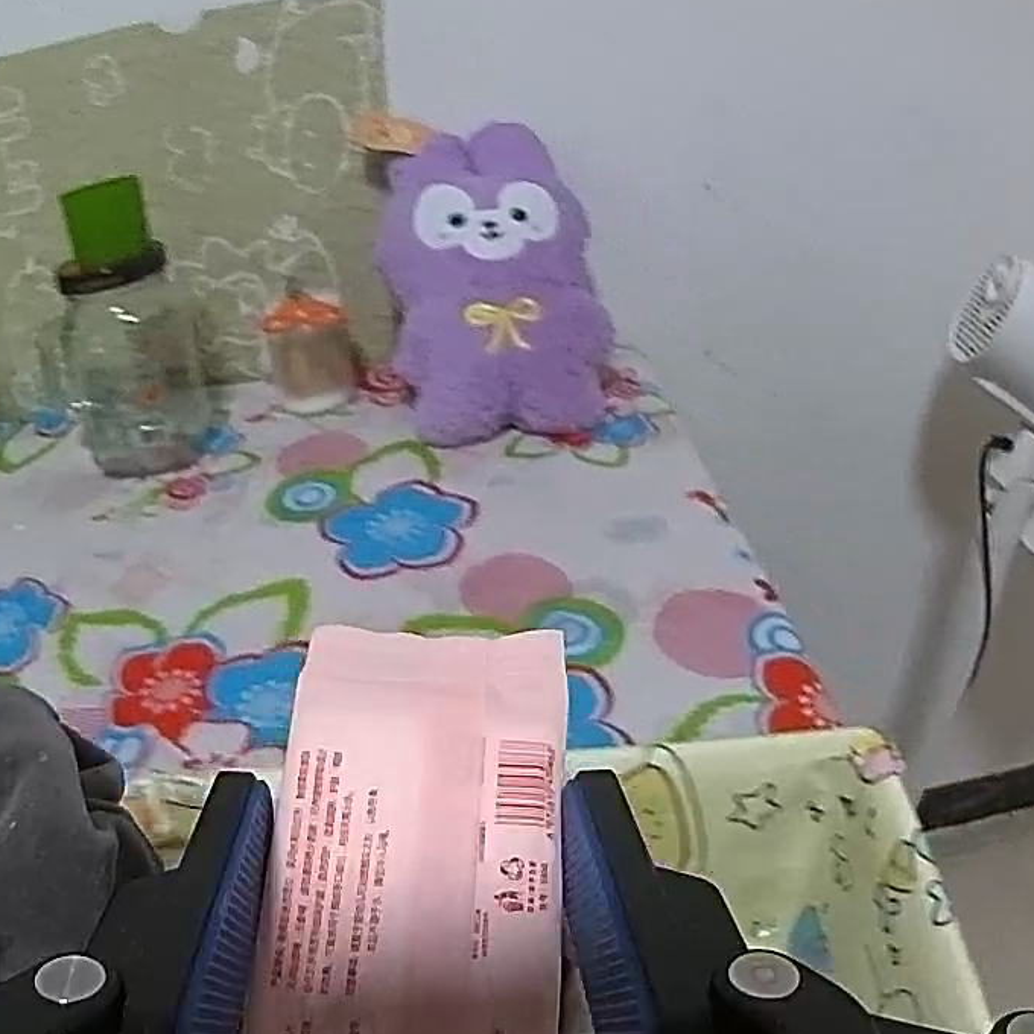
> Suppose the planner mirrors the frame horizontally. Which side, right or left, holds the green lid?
right
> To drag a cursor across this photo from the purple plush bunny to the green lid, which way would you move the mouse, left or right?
left
